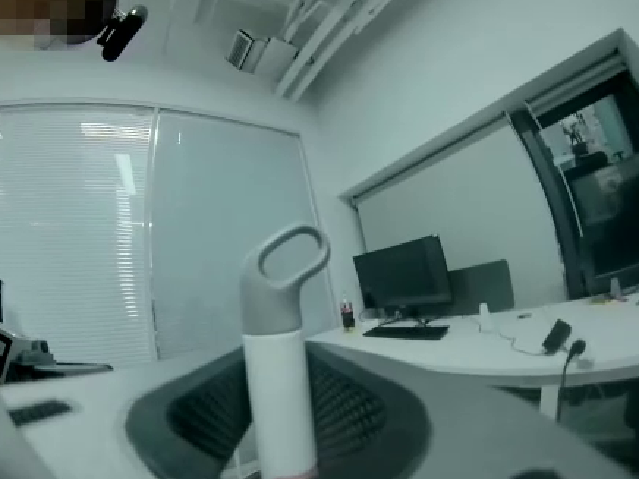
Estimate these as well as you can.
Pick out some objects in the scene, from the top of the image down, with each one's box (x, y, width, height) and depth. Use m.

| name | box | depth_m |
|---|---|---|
| black computer monitor | [353, 236, 100, 79] | 1.142 |
| black keyboard | [363, 325, 85, 15] | 1.054 |

